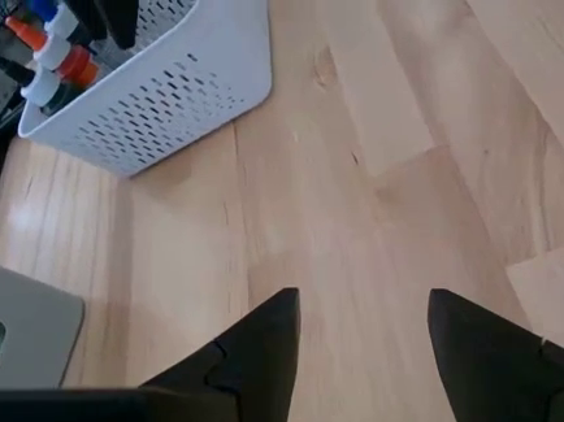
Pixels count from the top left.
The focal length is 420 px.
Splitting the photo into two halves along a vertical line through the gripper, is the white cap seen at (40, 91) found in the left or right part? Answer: Left
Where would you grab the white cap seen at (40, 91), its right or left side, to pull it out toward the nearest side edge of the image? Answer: Left
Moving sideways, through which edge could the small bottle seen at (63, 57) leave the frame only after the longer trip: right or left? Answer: Right
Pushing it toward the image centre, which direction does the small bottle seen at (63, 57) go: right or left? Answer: Right
